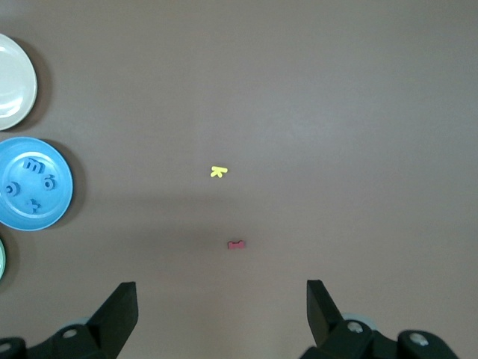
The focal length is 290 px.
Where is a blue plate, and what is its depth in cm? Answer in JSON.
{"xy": [37, 181], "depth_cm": 61.6}
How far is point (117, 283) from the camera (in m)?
0.642
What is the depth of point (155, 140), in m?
0.608
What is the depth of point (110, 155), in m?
0.614
